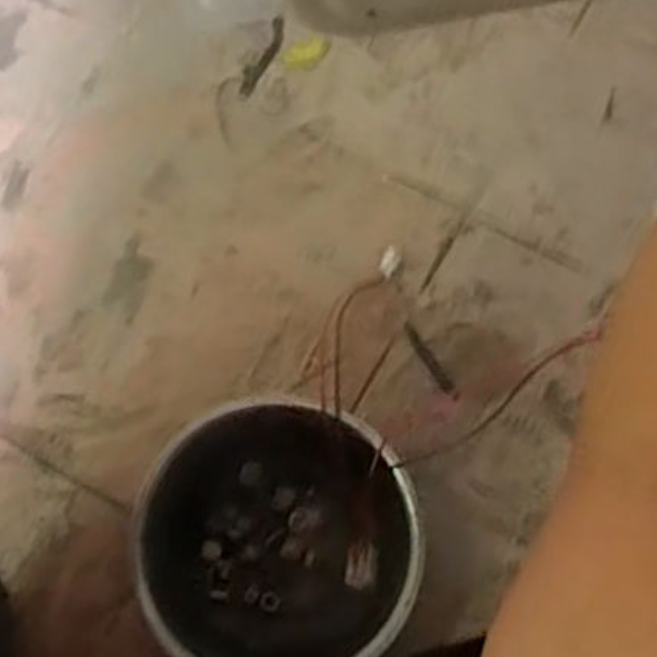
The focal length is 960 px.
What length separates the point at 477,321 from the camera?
894mm

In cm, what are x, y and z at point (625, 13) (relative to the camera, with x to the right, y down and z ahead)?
(30.5, -32.4, 98.8)

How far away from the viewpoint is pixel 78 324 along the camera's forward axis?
2.978 feet

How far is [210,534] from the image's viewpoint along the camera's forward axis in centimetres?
82.7

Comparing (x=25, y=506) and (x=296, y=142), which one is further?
(x=296, y=142)

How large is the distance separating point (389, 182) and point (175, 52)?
10.51 inches

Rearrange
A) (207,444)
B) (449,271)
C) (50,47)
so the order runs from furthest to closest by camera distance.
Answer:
(50,47) > (449,271) > (207,444)

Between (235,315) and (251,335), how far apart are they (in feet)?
0.085

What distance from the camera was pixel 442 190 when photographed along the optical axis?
0.931m

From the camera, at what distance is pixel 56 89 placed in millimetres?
986

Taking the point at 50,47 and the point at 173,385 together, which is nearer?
the point at 173,385

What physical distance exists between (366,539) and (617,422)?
1.409 feet

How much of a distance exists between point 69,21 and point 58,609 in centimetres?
59.5

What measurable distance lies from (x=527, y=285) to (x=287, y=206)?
0.241 metres

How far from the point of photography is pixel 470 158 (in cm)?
94.3

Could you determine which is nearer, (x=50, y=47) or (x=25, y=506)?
(x=25, y=506)

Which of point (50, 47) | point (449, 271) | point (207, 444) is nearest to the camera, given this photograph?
point (207, 444)

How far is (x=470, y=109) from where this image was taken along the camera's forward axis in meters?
0.960

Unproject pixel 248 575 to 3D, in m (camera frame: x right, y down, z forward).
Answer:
(-0.068, 0.211, 0.829)

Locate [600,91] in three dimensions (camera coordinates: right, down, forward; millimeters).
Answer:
(271, -237, 961)

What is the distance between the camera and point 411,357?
886 millimetres

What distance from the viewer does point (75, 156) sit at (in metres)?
0.963

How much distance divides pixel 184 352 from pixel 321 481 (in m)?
0.177
